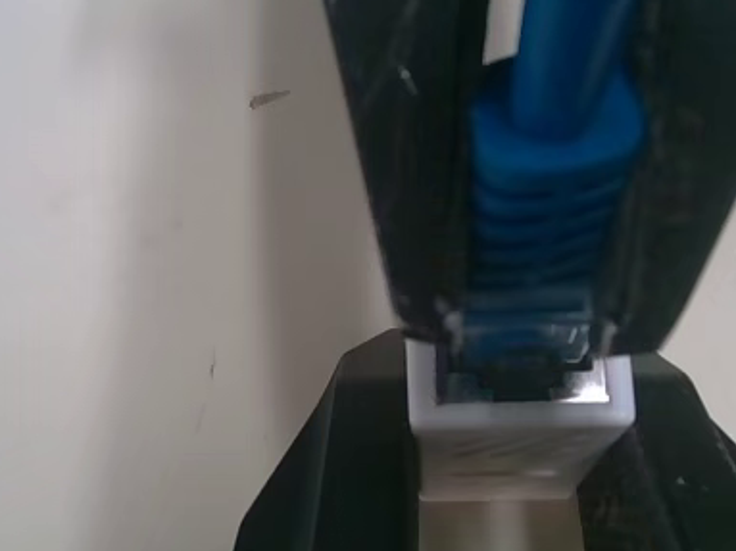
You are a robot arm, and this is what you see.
**Question:** Which of these is closer to the viewer: point (x=389, y=350) or point (x=283, y=275)?
**Answer:** point (x=389, y=350)

**Question:** Which of these is closer to the viewer: point (x=110, y=221) or point (x=688, y=258)?
**Answer:** point (x=688, y=258)

**Question:** Which of these is closer to the viewer: point (x=542, y=361) or point (x=254, y=68)?
**Answer:** point (x=542, y=361)

**Question:** Give the depth of point (x=122, y=150) relative to the camera. Answer in cm. Roughly is fine. Number only.
**Answer:** 13

